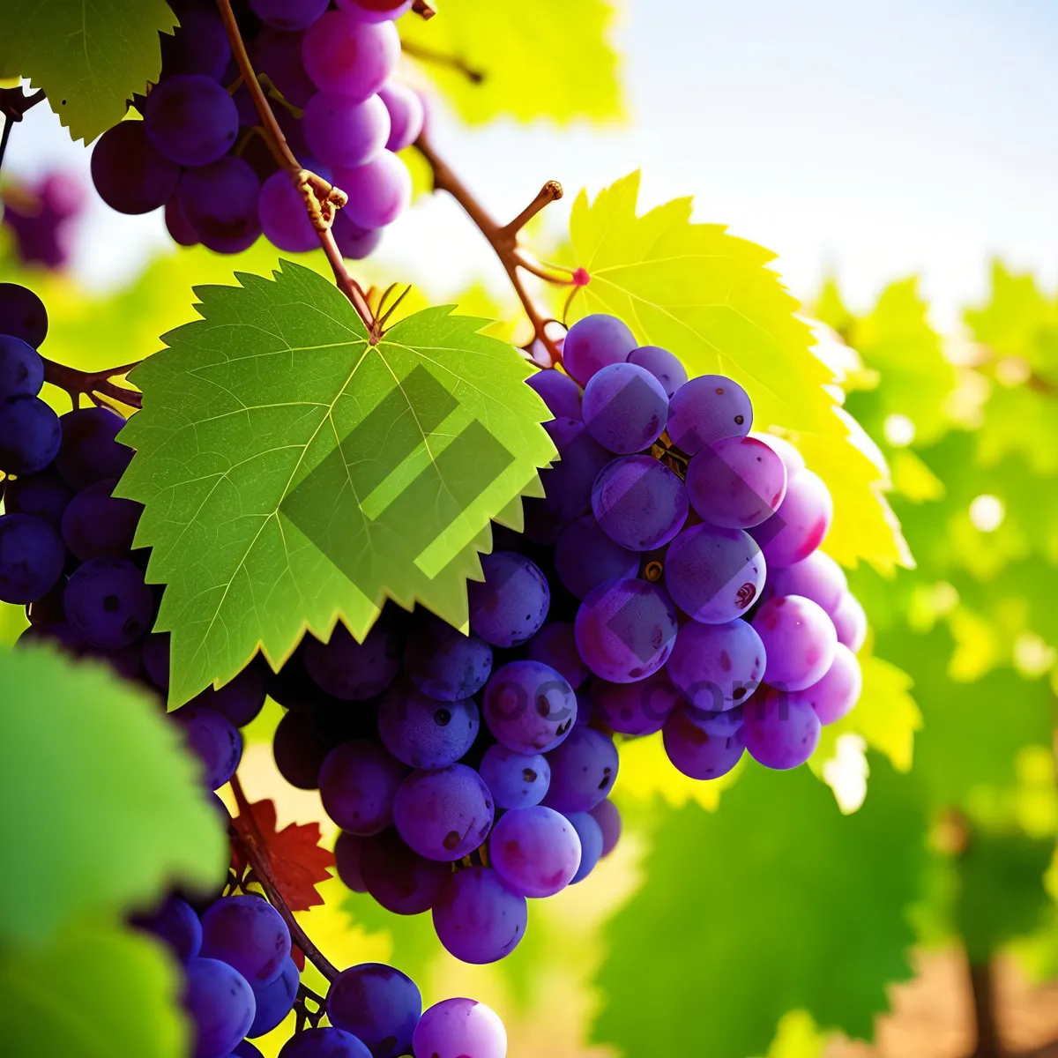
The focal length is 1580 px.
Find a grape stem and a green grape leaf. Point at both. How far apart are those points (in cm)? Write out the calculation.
Grape stem: pixel (503, 236), depth: about 35.9 cm
Green grape leaf: pixel (319, 467), depth: about 28.7 cm
Difference in the image plane: about 6.4 cm
Depth difference = 35.9 - 28.7 = 7.2 cm
Distance = sqrt(difference in the image plane^2 + depth difference^2) = sqrt(6.4^2 + 7.2^2) = 9.6 cm
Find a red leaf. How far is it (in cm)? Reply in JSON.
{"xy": [286, 853], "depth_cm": 33.7}
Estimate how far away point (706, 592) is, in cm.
30.4
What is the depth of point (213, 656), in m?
0.27
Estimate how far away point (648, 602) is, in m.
0.30
